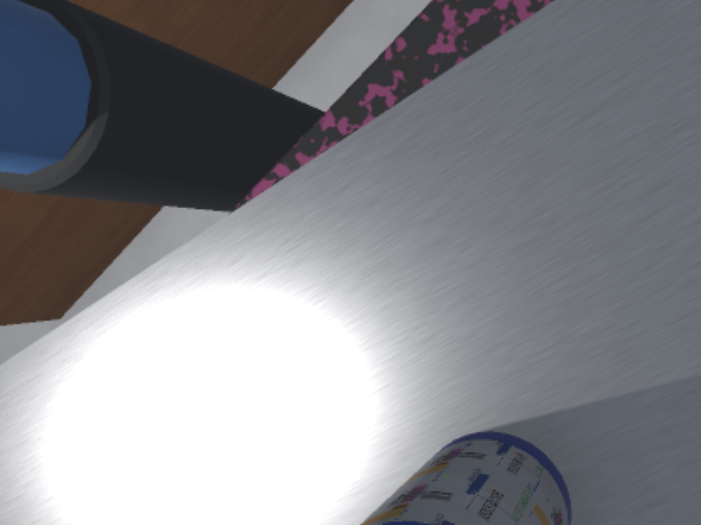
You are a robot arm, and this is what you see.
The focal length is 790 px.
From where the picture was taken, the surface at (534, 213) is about 31.7 cm away.
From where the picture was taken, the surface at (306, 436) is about 35.6 cm away.
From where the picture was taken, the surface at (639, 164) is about 30.2 cm away.
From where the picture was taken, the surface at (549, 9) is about 31.4 cm away.
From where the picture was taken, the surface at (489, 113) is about 32.4 cm away.
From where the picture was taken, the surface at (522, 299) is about 31.9 cm away.
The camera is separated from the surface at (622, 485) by 30.5 cm.
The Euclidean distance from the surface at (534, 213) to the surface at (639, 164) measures 4.5 cm.
